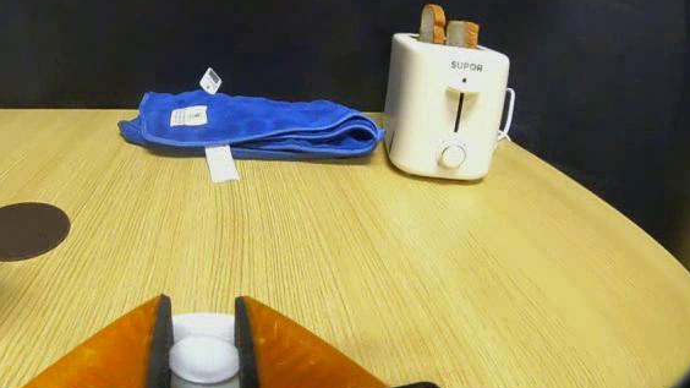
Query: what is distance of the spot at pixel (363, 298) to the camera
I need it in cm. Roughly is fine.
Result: 28
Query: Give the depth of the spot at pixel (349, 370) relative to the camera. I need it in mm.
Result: 105
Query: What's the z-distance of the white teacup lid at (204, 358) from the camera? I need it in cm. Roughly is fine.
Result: 12
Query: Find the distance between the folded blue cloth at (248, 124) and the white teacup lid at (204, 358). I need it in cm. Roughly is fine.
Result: 42
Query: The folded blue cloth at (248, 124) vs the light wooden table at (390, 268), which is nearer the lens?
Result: light wooden table
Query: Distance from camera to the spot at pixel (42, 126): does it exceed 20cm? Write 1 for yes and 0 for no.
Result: 1
